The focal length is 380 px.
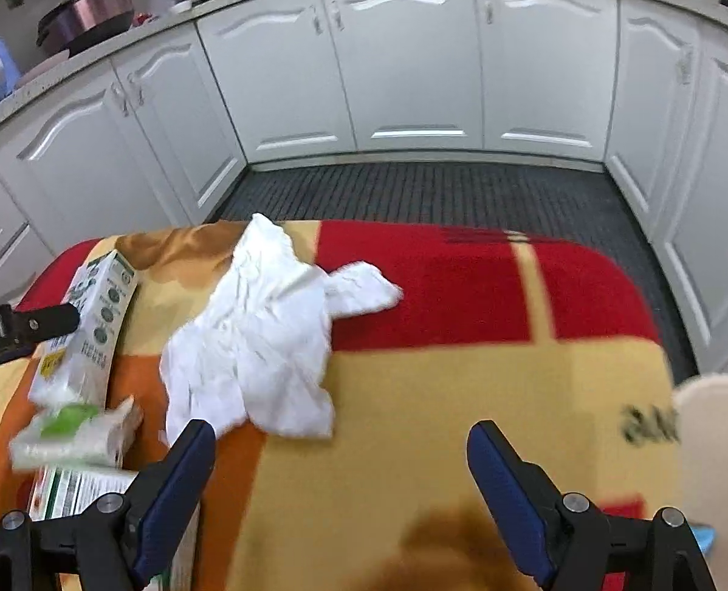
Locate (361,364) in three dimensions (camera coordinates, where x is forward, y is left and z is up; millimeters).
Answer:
(182, 1, -34)

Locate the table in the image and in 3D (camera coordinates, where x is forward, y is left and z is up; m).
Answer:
(454, 443), at (0.148, -0.040, -0.062)

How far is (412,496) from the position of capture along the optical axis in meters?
0.136

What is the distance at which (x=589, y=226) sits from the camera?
0.973 m

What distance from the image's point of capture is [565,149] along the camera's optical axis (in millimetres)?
1131

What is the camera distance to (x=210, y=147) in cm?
117.6

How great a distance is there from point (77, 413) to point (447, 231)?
249mm

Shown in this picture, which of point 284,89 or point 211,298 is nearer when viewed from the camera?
point 211,298

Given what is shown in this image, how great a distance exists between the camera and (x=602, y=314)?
0.180m

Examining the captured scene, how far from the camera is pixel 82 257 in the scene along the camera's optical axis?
12.52 inches

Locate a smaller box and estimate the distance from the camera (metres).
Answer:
(75, 491), 0.120 metres

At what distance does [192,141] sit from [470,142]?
93.9cm

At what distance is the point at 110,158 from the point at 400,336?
92.8cm

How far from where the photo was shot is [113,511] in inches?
2.27

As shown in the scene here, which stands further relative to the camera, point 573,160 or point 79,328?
point 573,160

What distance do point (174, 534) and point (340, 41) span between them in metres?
1.279

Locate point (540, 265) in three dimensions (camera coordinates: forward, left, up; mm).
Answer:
(210, -107, 20)

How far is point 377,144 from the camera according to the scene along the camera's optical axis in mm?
1289

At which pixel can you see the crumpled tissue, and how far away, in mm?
(266, 340), 166 mm

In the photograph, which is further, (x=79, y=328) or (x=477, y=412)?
(x=79, y=328)
